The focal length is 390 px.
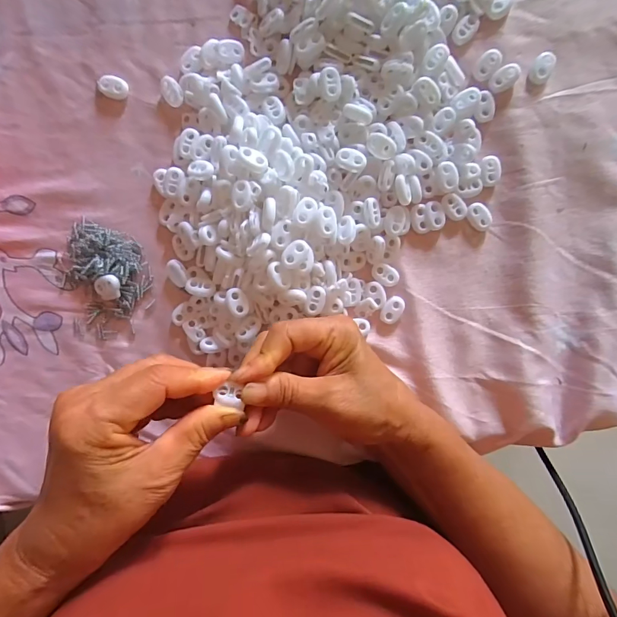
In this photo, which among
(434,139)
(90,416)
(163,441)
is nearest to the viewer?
(90,416)

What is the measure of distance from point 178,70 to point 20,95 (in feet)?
0.413

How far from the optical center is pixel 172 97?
0.296 meters

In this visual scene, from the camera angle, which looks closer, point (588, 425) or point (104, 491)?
point (104, 491)

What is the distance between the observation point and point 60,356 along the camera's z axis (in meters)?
0.318

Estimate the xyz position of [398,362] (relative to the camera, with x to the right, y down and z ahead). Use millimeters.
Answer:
(72, 43, 311)

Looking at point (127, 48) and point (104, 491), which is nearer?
point (104, 491)

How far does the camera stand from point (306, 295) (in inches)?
11.49

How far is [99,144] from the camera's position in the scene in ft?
1.003

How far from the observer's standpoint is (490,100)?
291 millimetres

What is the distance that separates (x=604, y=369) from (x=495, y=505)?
0.133 meters

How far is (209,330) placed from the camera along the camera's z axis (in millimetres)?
311

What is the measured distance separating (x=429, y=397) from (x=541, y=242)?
0.484 ft

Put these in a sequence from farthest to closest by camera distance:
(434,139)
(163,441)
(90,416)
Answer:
(434,139)
(163,441)
(90,416)

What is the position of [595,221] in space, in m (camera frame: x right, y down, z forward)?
(0.221, -0.067, 0.300)

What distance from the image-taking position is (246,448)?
0.310m

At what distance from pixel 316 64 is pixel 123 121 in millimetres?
155

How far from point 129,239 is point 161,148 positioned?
7.7 centimetres

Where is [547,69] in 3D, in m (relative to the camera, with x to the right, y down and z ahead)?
(0.175, -0.175, 0.285)

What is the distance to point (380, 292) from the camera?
1.001ft

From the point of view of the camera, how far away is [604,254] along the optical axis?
0.298m

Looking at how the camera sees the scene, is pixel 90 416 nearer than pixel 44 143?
Yes

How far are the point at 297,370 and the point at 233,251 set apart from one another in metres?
0.098
